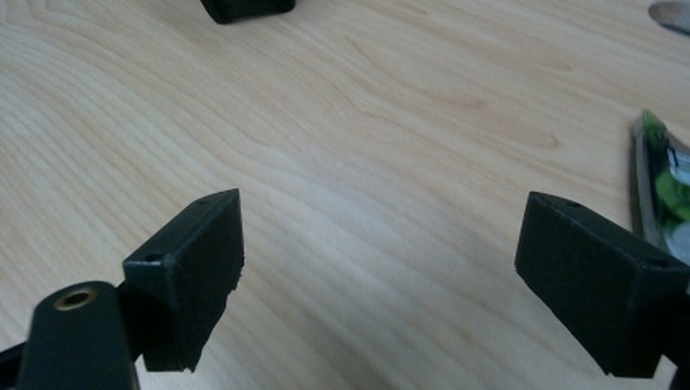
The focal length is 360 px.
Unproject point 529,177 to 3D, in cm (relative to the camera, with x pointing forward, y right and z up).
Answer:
(16.3, 8.6, 0.8)

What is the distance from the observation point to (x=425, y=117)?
0.186m

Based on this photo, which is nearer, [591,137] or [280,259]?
[280,259]

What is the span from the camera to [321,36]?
8.98 inches

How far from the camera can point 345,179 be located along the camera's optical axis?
0.163 metres

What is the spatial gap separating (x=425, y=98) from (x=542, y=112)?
6.2 cm

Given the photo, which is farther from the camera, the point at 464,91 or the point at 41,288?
the point at 464,91

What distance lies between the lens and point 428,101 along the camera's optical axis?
0.632 feet

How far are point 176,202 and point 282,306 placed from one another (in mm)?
69

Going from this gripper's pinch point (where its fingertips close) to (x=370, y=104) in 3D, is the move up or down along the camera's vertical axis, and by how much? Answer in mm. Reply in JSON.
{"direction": "up", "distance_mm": 55}

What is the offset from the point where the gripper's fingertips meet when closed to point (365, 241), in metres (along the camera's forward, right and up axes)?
(0.033, 0.000, -0.013)

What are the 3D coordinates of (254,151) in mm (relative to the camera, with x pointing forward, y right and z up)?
(173, -44, 21)

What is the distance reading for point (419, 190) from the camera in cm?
15.9

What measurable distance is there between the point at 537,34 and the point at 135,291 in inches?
10.30

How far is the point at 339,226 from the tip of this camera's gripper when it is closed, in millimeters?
39

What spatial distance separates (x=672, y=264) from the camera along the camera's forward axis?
6.2 cm

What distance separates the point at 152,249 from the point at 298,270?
7.8cm

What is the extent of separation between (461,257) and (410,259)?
20 mm

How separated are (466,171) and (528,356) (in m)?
0.080

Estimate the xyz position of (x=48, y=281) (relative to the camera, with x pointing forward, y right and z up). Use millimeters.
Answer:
(137, -115, -34)

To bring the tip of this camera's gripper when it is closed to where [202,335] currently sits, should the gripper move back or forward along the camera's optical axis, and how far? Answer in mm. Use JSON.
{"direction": "back", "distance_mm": 39}

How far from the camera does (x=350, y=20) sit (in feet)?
0.783

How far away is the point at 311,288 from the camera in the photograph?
13.5 cm

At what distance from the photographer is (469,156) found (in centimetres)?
17.0

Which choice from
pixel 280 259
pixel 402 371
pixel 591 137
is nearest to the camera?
pixel 402 371

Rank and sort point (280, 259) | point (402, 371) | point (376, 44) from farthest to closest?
point (376, 44), point (280, 259), point (402, 371)

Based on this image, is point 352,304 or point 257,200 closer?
point 352,304
